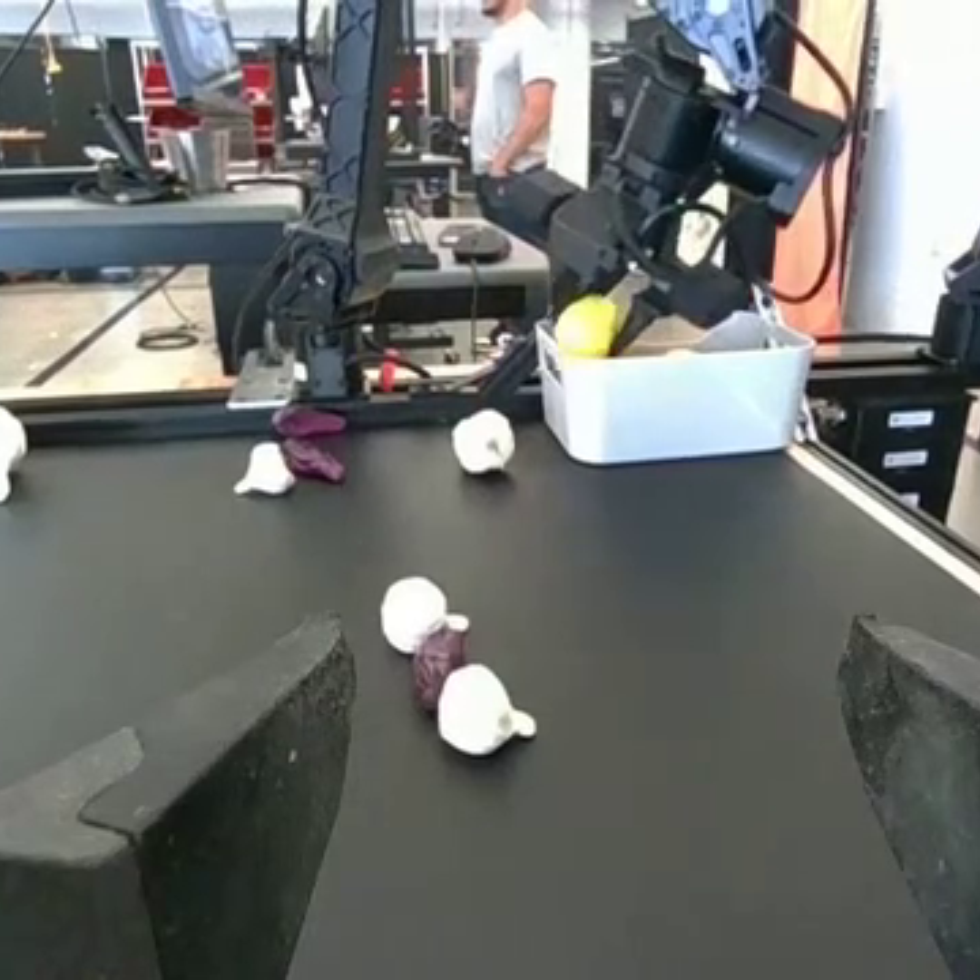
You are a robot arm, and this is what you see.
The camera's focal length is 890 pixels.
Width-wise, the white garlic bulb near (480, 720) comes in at 3.0 centimetres.
